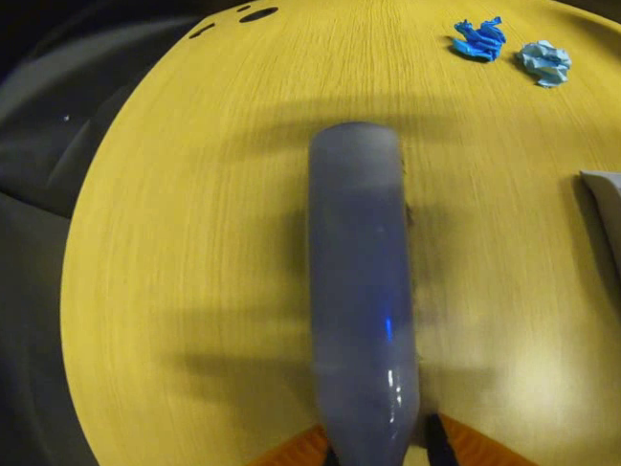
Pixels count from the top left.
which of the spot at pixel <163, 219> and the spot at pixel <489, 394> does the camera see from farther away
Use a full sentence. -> In this photo, of the spot at pixel <163, 219> and the spot at pixel <489, 394>, the more distant one is the spot at pixel <163, 219>.
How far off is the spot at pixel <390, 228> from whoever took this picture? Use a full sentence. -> From where the picture was taken, the spot at pixel <390, 228> is about 10.1cm away.
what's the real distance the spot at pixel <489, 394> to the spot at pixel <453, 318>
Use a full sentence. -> The distance separating the spot at pixel <489, 394> and the spot at pixel <453, 318> is roughly 5.1cm.
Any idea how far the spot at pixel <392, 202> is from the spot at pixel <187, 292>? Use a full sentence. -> A string stretched from the spot at pixel <392, 202> to the spot at pixel <187, 292> would measure 13.9cm.
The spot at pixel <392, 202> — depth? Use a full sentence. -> The distance between the lens and the spot at pixel <392, 202> is 10.5cm.
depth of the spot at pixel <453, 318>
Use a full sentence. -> The distance from the camera to the spot at pixel <453, 318> comes out to 13.2cm.
